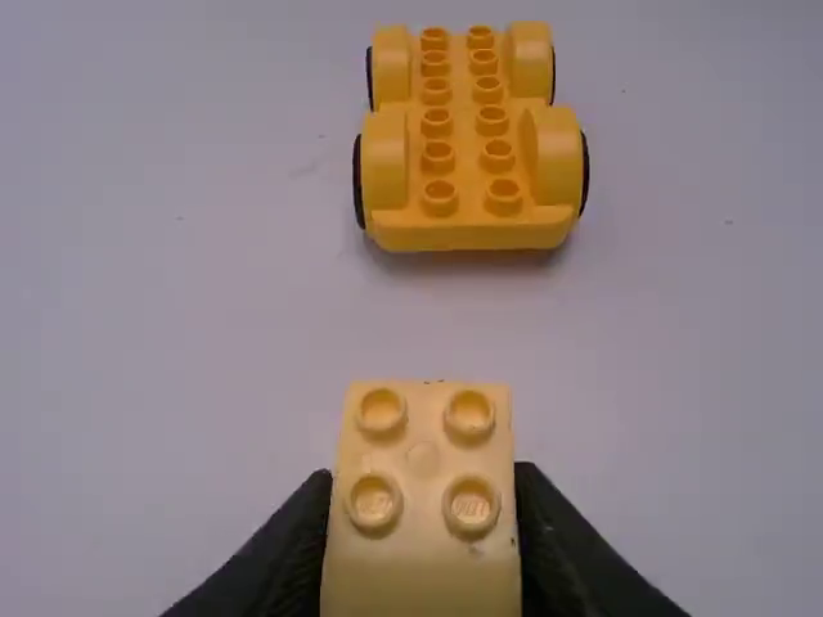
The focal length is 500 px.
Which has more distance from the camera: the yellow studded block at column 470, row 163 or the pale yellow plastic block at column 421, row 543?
The yellow studded block lies farther out.
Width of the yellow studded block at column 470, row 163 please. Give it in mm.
Close to 54 mm.
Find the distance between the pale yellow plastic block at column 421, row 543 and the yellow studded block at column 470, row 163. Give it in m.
About 0.094 m, straight-line.
